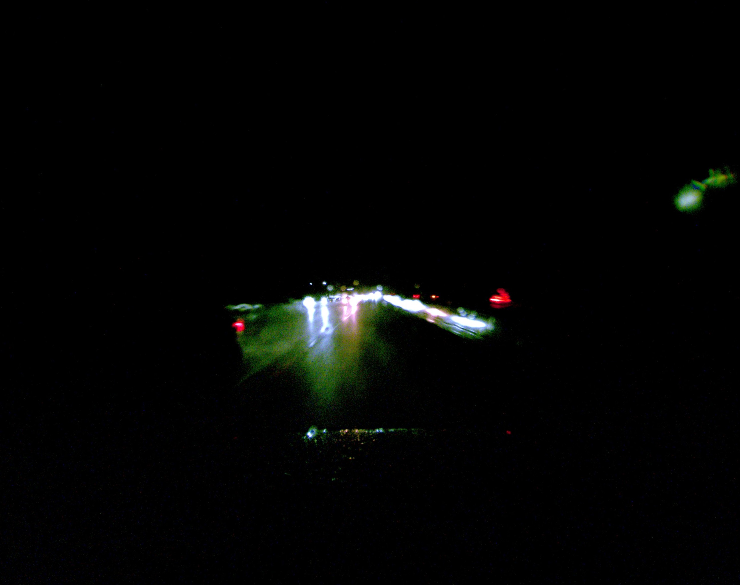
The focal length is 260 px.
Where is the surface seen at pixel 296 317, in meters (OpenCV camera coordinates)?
(-5.66, 1.67, 19.68)

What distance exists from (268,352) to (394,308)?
1979 centimetres

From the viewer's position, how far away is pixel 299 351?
7804 millimetres

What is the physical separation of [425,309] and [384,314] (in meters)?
5.33

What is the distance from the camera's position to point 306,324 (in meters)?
14.9

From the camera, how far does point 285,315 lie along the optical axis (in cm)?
2203

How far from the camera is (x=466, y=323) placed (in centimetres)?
859

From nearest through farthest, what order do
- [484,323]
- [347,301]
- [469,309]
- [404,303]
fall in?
1. [484,323]
2. [469,309]
3. [404,303]
4. [347,301]

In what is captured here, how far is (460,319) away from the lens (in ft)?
29.7

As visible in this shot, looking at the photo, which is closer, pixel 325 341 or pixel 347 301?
pixel 325 341

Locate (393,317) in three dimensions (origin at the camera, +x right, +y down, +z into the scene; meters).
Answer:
(1.46, 1.48, 17.40)

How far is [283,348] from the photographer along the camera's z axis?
26.6 ft

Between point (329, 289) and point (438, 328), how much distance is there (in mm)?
27626

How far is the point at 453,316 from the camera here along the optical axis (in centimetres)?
994

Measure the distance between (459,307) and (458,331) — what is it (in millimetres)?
7473

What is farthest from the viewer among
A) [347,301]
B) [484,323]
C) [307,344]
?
[347,301]

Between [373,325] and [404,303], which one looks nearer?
[373,325]

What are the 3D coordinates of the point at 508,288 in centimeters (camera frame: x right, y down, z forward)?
(3792, -182, 7218)

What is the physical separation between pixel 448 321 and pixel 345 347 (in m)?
4.60

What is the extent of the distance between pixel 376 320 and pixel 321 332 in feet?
19.8

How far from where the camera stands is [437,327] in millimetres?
11891

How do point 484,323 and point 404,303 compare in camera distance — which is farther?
point 404,303

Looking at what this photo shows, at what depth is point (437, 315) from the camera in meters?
12.5
